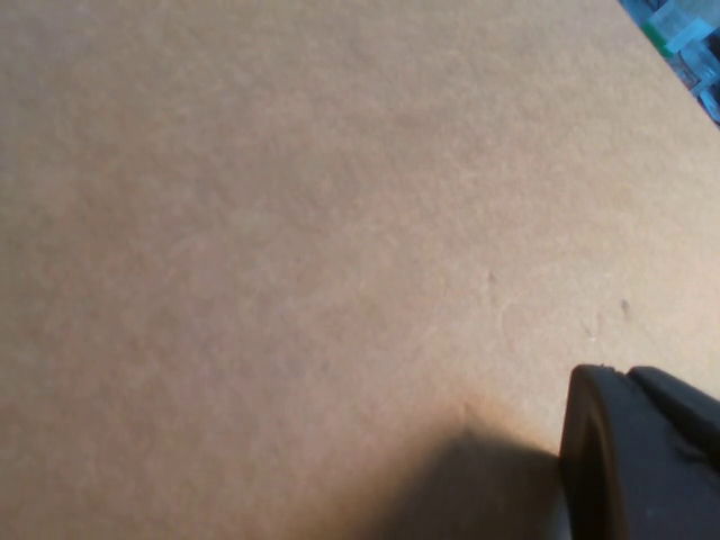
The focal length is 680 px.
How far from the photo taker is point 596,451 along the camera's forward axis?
9.6cm

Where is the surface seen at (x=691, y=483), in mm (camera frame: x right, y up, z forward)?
(39, -24, 81)

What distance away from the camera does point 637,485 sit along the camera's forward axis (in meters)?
0.08

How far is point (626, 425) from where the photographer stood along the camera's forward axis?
9.5cm

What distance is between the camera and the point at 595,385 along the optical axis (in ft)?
0.36

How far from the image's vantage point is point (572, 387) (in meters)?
0.11

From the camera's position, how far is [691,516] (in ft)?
0.24

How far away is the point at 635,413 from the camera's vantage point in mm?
98

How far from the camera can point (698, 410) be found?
97mm

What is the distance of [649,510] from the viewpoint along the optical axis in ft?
0.25
